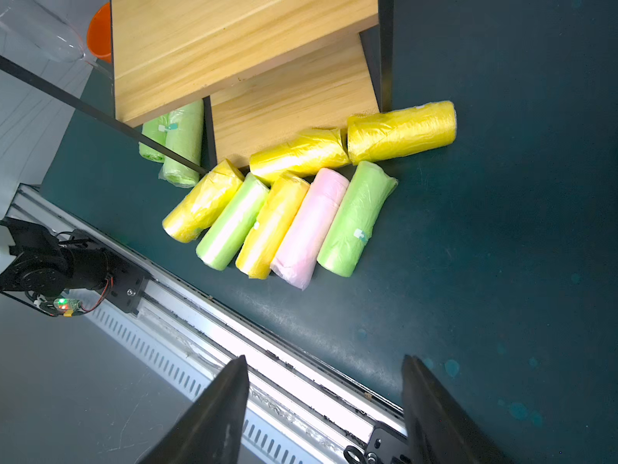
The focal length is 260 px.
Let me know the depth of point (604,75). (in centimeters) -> 30.9 centimeters
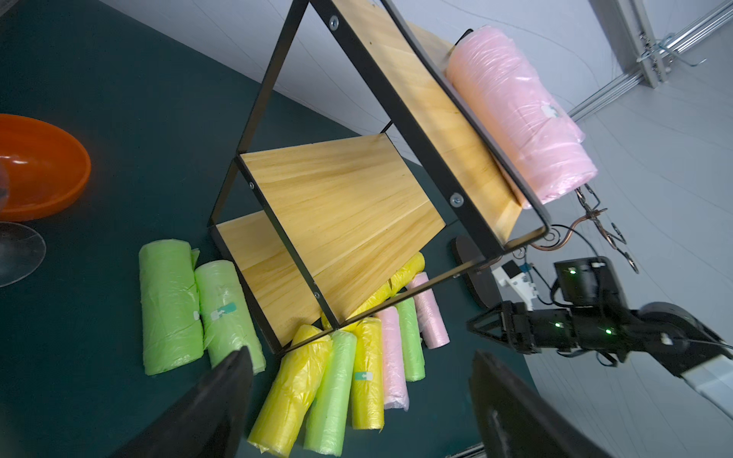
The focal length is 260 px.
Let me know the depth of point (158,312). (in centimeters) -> 27.6 centimeters
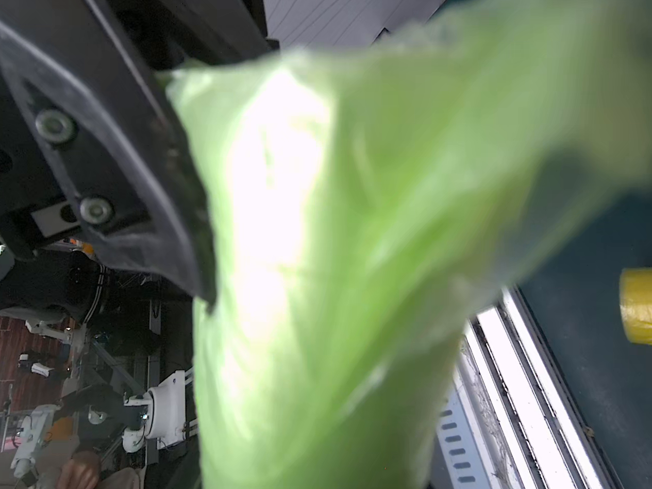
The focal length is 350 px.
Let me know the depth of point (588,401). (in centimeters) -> 29.7 centimeters
